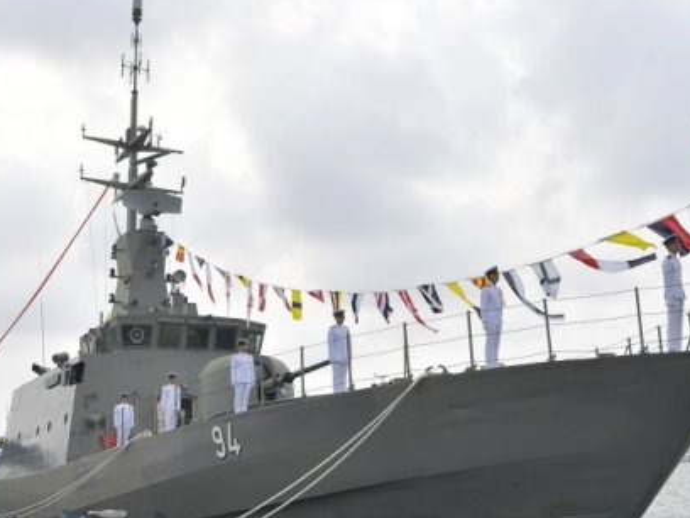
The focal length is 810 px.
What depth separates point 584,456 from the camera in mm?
8107

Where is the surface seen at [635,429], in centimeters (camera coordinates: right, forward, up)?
(288, 800, -169)

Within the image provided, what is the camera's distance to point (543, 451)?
26.9 feet

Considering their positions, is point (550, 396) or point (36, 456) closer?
point (550, 396)

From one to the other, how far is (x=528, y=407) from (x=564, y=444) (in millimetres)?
511

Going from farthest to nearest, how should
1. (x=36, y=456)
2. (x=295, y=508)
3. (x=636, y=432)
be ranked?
1. (x=36, y=456)
2. (x=295, y=508)
3. (x=636, y=432)

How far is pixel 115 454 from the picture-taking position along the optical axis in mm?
12597

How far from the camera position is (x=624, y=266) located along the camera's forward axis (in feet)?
30.5

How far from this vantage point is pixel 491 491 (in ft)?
27.5

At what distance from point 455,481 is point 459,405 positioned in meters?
0.81

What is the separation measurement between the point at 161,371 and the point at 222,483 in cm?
511

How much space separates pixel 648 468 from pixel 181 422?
7.22 meters

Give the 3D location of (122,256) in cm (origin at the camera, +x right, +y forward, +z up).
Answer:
(-484, 1778, 4)

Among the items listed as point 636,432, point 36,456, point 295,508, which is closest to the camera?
point 636,432

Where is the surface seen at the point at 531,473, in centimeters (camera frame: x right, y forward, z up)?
(192, 823, -220)

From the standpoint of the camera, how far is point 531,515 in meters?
8.30

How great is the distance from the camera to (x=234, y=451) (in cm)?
1037

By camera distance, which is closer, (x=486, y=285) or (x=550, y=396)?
(x=550, y=396)

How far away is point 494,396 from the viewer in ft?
27.4

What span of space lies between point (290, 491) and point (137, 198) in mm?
10097

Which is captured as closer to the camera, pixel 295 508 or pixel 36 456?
pixel 295 508

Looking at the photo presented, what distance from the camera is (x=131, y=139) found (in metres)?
19.3

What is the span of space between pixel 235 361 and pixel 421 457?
3410mm
